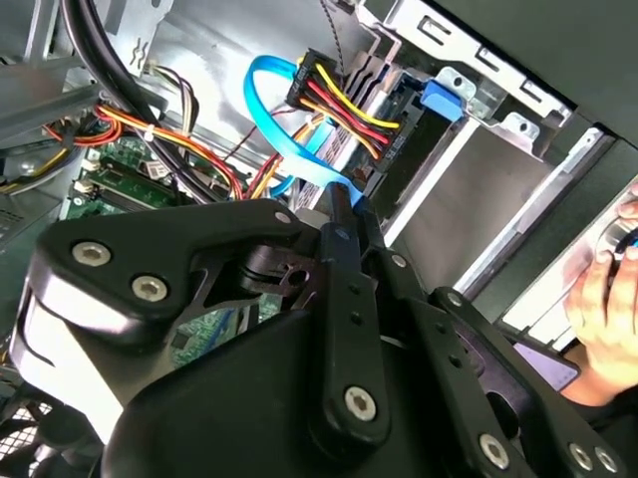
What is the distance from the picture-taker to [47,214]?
316 millimetres

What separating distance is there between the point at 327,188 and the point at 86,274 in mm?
105

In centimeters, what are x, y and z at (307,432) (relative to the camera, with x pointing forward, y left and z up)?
(6.3, 0.2, -3.2)

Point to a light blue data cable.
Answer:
[263, 115]

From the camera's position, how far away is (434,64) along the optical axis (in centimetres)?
16.1

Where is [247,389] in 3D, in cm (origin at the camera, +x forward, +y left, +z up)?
(6.6, 1.2, -2.6)

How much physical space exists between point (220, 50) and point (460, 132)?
200 mm

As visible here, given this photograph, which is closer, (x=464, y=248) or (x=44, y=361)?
(x=44, y=361)

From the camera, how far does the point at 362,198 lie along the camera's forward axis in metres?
0.16

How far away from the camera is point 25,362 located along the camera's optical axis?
3.17 inches

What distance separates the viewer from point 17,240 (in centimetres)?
28.4

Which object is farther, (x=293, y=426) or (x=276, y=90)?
(x=276, y=90)

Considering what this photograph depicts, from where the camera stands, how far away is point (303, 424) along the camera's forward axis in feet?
0.21

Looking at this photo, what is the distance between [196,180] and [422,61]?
156 mm

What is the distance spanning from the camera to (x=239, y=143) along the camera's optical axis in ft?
1.05

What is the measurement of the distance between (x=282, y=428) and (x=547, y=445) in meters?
0.06

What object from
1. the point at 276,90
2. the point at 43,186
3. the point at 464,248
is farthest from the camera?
the point at 43,186

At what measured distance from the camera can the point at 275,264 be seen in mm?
110
